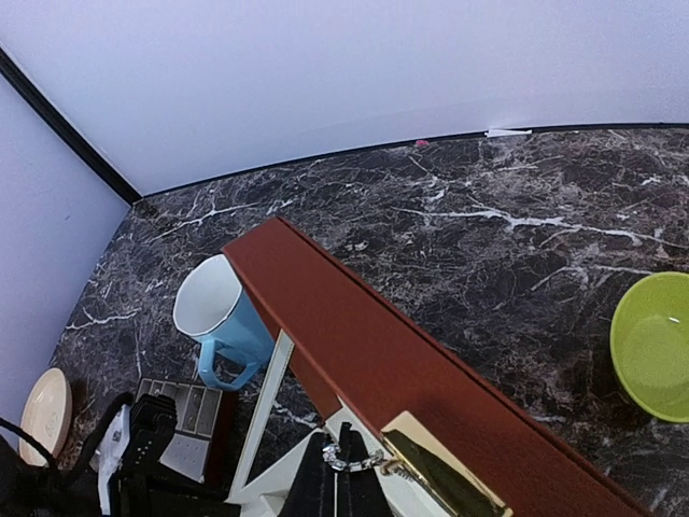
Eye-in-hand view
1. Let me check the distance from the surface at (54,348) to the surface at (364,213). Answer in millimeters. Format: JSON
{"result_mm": 750}
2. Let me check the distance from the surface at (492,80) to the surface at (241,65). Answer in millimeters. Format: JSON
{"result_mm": 345}
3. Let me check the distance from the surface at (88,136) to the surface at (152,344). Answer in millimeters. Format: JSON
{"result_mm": 558}
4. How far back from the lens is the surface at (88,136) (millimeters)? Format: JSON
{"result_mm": 697}
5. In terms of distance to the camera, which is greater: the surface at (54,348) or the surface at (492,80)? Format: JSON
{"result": "surface at (54,348)"}
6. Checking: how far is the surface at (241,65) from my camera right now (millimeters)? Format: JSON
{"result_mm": 472}
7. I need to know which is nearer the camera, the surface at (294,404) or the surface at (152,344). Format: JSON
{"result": "surface at (294,404)"}
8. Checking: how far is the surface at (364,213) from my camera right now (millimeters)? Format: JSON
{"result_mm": 444}
